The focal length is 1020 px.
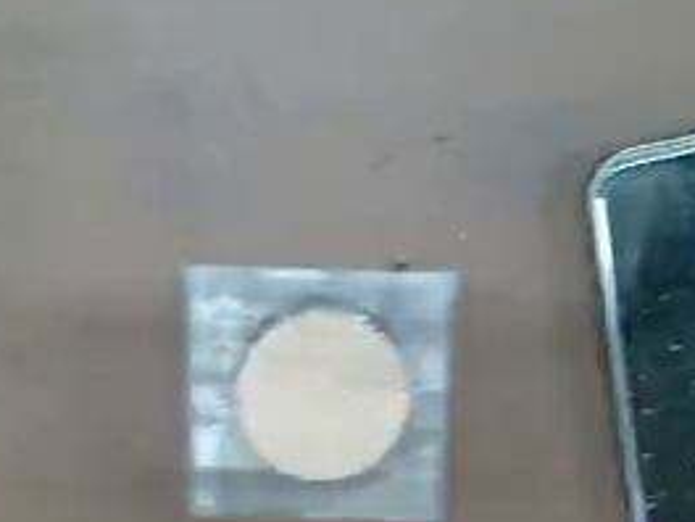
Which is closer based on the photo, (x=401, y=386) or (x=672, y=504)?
(x=401, y=386)

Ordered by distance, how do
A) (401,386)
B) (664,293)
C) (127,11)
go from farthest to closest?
(664,293), (127,11), (401,386)

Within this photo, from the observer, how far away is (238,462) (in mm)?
487

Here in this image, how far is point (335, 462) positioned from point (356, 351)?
0.182 ft

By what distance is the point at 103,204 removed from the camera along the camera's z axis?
0.595 m

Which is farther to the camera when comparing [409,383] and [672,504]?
[672,504]

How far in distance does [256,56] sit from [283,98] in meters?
0.028

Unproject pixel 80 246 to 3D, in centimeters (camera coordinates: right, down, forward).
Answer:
(-15.8, -0.9, 59.6)

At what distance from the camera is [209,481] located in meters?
0.487

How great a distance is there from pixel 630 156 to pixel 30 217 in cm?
34.8

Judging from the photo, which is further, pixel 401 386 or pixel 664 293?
pixel 664 293

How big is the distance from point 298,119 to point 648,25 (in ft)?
0.658

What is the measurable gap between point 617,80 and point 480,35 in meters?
0.082

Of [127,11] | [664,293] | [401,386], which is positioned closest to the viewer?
[401,386]

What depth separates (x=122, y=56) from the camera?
23.14 inches

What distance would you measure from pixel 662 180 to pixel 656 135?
0.084ft

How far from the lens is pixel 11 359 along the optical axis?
599mm

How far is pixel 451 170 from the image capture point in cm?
61.0

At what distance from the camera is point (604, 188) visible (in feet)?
2.024

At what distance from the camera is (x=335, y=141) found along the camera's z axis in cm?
60.3

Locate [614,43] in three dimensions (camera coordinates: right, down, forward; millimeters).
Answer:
(146, -119, 610)

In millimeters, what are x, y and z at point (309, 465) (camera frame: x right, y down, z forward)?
(-19, 99, 489)

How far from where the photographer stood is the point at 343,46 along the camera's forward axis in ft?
1.960
